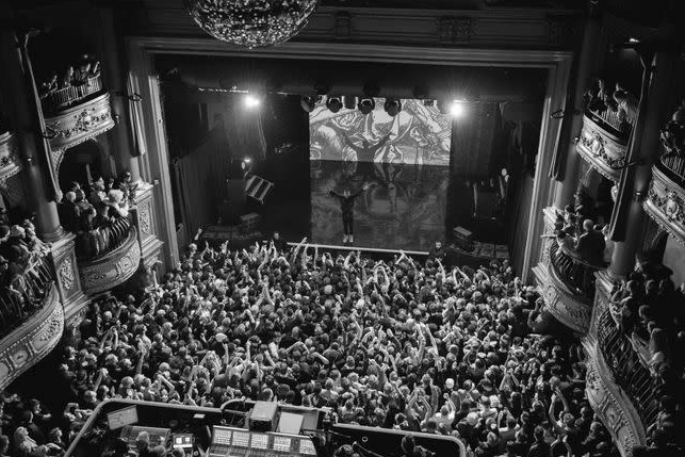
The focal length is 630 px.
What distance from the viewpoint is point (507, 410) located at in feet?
29.7

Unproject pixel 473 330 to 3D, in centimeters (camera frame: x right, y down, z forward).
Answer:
(223, 174, 1076)

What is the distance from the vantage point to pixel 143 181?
13405 mm

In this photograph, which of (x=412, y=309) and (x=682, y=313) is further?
(x=412, y=309)

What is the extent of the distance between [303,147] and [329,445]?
11540 mm

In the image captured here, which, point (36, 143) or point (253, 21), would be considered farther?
point (36, 143)

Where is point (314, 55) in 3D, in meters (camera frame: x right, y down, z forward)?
(-0.52, -3.27, 11.86)

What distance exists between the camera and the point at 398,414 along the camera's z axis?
8.83 metres

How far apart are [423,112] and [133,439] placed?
11774mm

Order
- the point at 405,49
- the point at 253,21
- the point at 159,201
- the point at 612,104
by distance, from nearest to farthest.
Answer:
the point at 253,21 < the point at 612,104 < the point at 405,49 < the point at 159,201

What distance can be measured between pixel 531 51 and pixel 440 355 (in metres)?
5.58

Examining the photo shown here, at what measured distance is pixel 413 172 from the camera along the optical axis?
61.7 feet

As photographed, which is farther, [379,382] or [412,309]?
[412,309]

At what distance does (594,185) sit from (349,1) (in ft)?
20.1

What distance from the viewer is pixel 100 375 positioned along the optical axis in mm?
9779

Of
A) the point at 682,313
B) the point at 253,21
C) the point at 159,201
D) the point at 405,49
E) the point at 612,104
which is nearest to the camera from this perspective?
the point at 253,21

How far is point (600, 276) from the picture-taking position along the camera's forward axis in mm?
9760

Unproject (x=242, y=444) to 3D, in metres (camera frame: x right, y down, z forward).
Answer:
(-1.20, 2.60, 7.70)

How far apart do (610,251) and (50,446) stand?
28.3 ft

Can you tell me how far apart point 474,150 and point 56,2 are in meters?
10.4

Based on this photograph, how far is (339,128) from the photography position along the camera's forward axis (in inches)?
731

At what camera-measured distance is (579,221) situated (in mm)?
10461

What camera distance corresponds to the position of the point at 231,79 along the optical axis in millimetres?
12299
